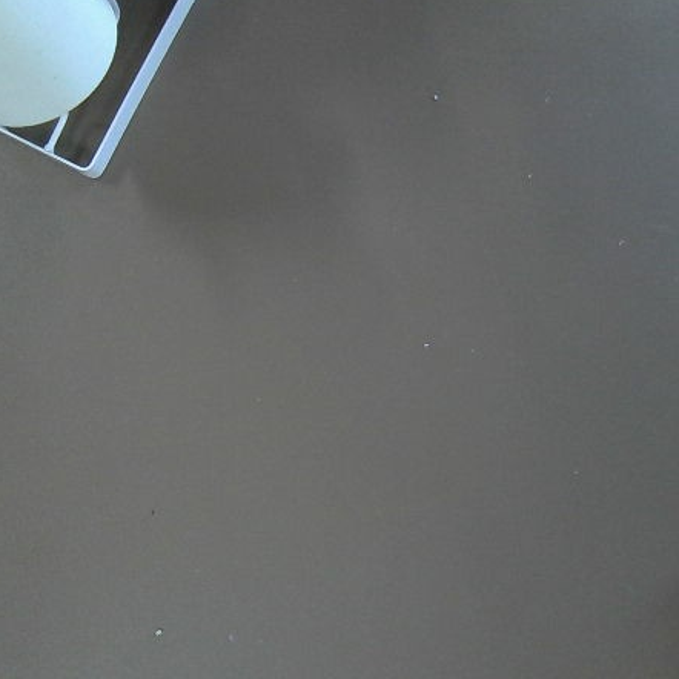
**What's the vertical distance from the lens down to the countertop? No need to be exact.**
about 15in

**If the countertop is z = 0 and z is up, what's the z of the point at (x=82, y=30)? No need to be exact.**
about 4in

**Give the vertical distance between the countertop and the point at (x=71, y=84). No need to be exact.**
about 4in

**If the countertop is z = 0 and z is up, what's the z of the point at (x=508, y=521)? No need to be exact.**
about 0in

